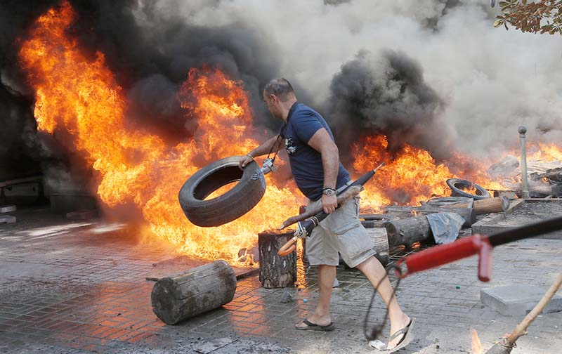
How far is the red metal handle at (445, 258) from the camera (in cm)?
159.1
